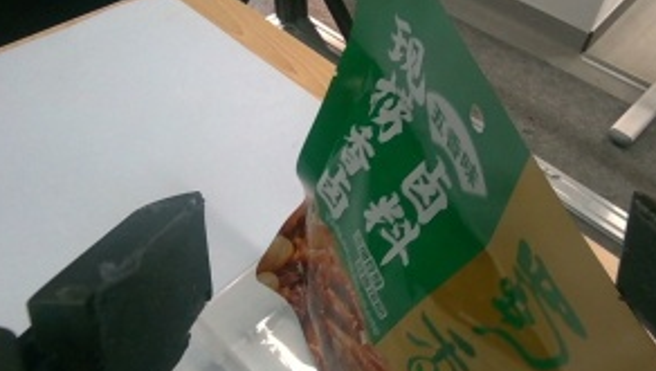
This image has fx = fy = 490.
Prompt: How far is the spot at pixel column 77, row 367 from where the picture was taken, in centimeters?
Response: 6.4 cm

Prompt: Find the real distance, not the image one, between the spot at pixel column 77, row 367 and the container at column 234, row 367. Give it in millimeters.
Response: 259 mm

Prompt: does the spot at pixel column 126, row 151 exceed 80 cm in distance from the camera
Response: no

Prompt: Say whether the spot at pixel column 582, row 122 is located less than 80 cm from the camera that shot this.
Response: no

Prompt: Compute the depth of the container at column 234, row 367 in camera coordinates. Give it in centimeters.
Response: 30.6 cm

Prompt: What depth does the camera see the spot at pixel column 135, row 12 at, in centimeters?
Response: 54.2 cm

